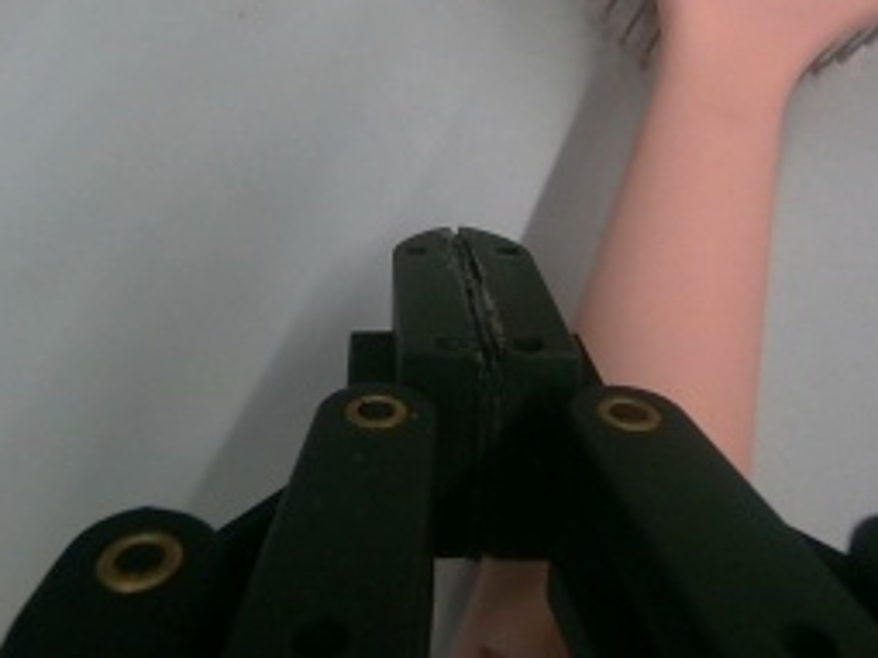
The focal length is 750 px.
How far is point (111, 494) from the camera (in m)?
0.12
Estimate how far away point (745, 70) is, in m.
0.12
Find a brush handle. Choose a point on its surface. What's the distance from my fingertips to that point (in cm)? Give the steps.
Where the fingertips would meet: pixel (452, 294), depth: about 11.4 cm
Brush handle: pixel (669, 322), depth: about 9.7 cm
Ahead = object depth - fingertip depth = 9.7 - 11.4 = -1.7 cm
Right of the fingertips: about 2.7 cm
Down from the fingertips: about 0.3 cm
Straight-line distance = sqrt(ahead^2 + right^2 + down^2) = sqrt((-1.7)^2 + 2.7^2 + 0.3^2) = 3.2 cm
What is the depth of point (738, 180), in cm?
11.0
